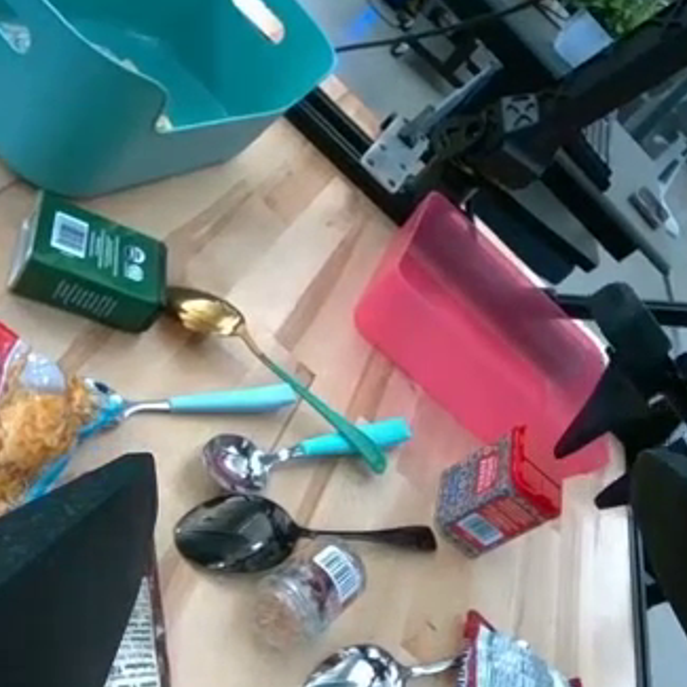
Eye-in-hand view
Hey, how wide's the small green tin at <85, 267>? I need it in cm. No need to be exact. It measures about 8 centimeters.
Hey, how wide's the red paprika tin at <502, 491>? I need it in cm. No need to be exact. It measures about 9 centimeters.
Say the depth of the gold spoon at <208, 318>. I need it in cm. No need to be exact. Looks like 44 centimeters.
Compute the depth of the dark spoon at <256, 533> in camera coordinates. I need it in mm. I'd estimate 380 millimeters.
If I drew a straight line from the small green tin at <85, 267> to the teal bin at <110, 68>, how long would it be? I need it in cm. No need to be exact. roughly 11 centimeters
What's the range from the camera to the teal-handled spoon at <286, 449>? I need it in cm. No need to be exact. Around 44 centimeters.
